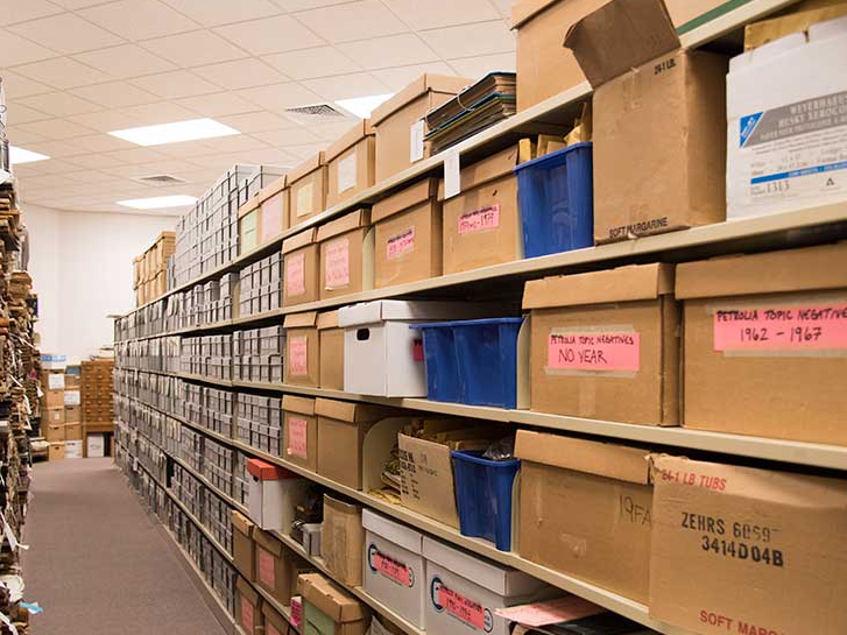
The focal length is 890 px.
Estimate the distance between the camera and the pink label at column 799, row 327. Use metres. Format: JSON
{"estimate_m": 1.22}
The blue plastic bin at column 556, row 200 or the box lid at column 790, row 270, which one's closer? Format: JSON
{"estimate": "box lid"}
